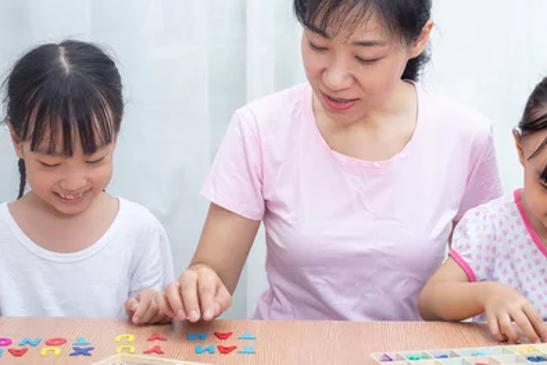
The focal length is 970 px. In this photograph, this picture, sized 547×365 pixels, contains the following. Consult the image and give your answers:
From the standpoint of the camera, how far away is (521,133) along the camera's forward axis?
4.81 ft

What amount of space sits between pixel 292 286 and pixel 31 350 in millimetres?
547

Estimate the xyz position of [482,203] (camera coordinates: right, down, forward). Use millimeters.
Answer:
(354, 35, 1633)

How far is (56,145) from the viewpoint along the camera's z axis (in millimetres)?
1487

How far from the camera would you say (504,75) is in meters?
2.05

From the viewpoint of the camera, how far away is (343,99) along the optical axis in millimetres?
1401

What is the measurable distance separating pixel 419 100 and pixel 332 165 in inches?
8.2

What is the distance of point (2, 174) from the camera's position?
7.02 feet

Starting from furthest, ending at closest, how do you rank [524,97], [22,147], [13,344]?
1. [524,97]
2. [22,147]
3. [13,344]

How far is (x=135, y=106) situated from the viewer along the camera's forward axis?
2.09 metres

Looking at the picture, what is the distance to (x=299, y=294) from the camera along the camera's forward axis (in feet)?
5.15

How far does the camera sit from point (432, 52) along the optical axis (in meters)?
2.04

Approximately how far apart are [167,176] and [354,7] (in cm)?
86

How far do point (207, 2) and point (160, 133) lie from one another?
0.30m

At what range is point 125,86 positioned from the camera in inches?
82.3

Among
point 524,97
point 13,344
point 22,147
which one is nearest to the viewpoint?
point 13,344

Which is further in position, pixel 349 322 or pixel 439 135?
pixel 439 135

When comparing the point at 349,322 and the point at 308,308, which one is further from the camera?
the point at 308,308

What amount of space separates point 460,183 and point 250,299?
704 millimetres

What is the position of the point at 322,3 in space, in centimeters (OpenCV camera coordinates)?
(7, -26, 138)

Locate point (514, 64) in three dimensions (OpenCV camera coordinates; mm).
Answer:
(511, -251, 2040)

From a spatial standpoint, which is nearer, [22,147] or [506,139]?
[22,147]

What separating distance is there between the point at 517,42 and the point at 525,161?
67 centimetres
